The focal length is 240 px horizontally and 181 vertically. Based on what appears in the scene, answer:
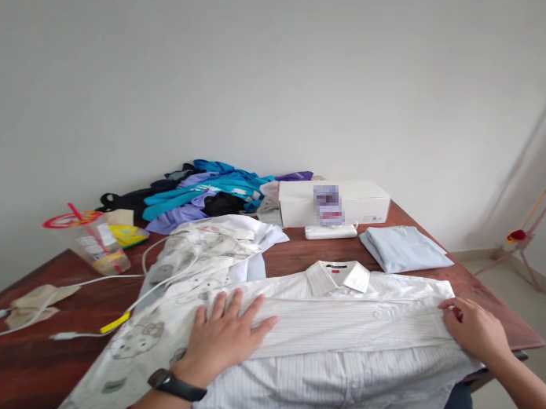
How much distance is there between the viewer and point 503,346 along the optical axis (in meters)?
0.253

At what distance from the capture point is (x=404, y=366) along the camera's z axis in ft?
0.975

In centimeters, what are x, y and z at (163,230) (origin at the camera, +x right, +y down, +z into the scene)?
(-32.0, 11.3, 86.3)

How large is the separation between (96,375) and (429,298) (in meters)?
0.549

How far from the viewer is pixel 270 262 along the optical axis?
1.998ft

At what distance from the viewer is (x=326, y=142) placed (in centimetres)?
111.0

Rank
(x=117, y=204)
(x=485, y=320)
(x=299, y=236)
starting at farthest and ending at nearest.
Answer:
(x=117, y=204), (x=299, y=236), (x=485, y=320)

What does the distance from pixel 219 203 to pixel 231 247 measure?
1.056ft

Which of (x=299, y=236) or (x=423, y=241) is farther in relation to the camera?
(x=299, y=236)

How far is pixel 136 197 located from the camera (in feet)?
3.218

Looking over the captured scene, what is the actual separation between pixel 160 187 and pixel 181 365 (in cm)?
81.5

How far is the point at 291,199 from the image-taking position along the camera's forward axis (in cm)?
73.1

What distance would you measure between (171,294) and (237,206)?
18.67 inches

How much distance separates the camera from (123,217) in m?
0.830

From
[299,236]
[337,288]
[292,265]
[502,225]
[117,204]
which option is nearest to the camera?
[337,288]

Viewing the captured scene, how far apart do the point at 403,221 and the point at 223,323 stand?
2.111 feet

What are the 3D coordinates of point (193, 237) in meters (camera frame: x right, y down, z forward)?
(-0.177, 0.106, 0.638)

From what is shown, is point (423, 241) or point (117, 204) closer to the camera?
point (423, 241)

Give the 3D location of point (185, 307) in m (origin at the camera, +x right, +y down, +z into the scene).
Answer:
(-0.151, 0.245, 0.469)

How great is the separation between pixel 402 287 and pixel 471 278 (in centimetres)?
18.7

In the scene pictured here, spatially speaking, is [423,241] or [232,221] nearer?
[423,241]

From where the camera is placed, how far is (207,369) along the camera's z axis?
31.4 centimetres

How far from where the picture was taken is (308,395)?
12.25 inches
